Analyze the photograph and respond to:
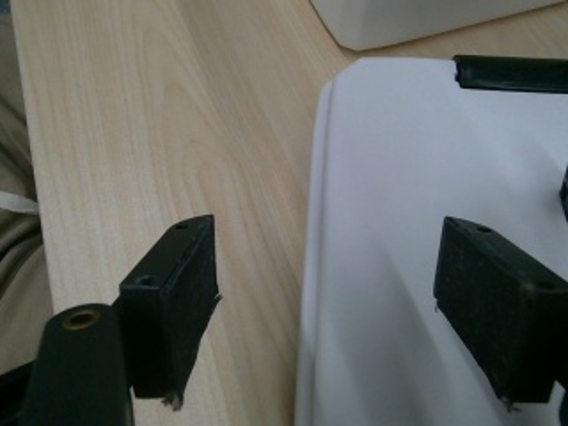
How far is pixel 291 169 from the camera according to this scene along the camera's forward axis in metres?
0.173

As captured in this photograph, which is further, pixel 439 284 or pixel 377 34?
pixel 377 34

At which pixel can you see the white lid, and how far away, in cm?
[410, 222], 13.2 cm

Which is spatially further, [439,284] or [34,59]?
[34,59]

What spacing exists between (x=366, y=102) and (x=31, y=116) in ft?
0.526

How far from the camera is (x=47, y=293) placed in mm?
240

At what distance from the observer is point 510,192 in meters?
0.135

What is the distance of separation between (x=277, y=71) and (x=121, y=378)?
174mm

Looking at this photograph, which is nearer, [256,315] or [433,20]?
[256,315]

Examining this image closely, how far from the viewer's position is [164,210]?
0.166 meters

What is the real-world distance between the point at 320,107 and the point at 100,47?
129mm

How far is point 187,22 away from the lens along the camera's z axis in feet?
0.698

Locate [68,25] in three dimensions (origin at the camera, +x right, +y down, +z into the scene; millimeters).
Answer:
(-119, -104, 214)

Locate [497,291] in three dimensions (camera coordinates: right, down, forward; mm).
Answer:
(41, 15, 73)

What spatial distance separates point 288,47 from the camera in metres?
0.204

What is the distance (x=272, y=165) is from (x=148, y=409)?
10.6 centimetres

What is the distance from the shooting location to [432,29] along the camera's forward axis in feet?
0.632

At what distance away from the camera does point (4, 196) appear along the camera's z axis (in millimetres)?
273
